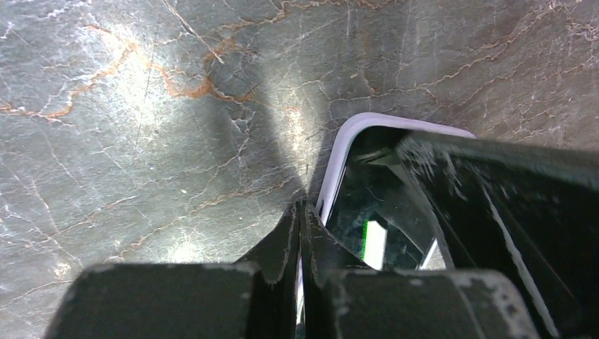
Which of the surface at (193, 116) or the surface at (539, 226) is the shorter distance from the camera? The surface at (539, 226), it seems.
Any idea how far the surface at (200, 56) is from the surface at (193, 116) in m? 0.023 metres or so.
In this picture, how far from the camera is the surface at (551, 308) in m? 0.082 metres or so.
